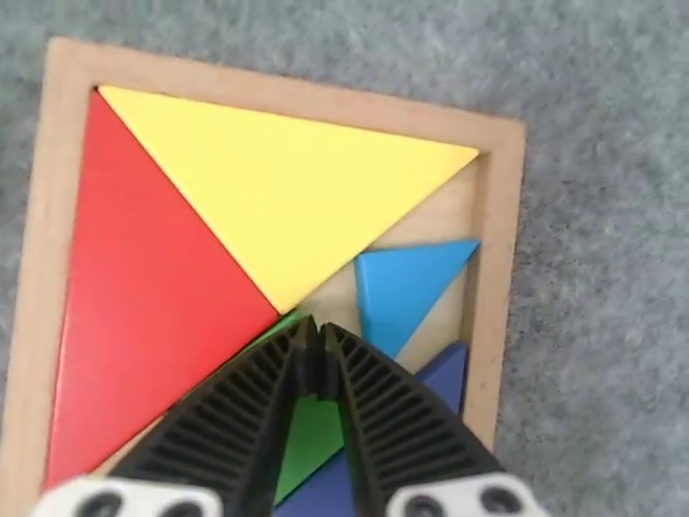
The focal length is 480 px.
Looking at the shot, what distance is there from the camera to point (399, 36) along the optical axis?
15.6 centimetres

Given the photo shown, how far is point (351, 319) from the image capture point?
15.7 centimetres

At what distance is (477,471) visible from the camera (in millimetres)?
83

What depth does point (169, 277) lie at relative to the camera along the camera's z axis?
0.140 meters

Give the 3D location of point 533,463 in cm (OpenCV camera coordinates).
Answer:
(6.2, 7.1, 16.9)

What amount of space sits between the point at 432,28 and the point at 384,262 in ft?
0.253

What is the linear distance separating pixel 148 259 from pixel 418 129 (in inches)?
3.54

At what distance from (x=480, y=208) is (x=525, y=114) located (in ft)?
0.119

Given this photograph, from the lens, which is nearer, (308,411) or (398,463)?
(398,463)

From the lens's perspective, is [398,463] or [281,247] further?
[281,247]

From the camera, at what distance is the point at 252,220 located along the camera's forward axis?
14.4 cm

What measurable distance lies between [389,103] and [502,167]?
42 mm

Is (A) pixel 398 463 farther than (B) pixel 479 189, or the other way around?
(B) pixel 479 189

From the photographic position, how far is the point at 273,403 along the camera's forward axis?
0.328 feet

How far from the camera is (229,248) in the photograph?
0.470 ft

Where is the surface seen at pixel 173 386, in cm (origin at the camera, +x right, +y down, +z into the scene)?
(-5.2, 3.7, 14.2)

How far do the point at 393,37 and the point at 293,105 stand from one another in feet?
0.133

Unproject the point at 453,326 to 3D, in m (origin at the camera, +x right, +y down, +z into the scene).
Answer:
(0.033, 0.023, 0.163)

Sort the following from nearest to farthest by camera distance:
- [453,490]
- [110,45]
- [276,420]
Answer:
[453,490] → [276,420] → [110,45]

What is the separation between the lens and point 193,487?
79 millimetres

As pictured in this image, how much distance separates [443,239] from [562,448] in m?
0.085

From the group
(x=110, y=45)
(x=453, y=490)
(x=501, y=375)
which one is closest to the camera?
(x=453, y=490)

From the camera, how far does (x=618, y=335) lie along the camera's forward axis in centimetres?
17.3
